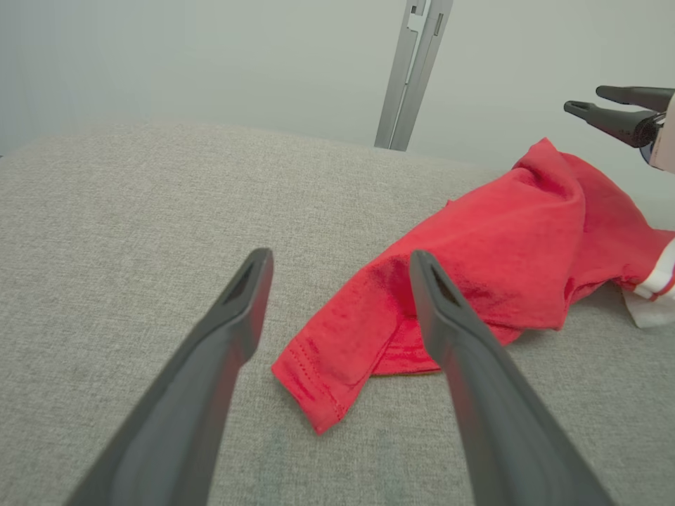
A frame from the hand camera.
Is the spot at pixel <429, 165> or is the spot at pixel <375, 276> the farther one from the camera?
[A] the spot at pixel <375, 276> [B] the spot at pixel <429, 165>

[B]

When you look at this picture and think about how far things are from the camera, which would you say is nearer, the spot at pixel <621, 246> or the spot at pixel <589, 69>?
[A] the spot at pixel <621, 246> [B] the spot at pixel <589, 69>

[A]

Find the depth of the spot at pixel <55, 257>.
[A] 323 mm [B] 207 mm

[B]

Is the spot at pixel <102, 109> more in the foreground than the spot at pixel <55, 420>?
[A] No [B] Yes

[A]

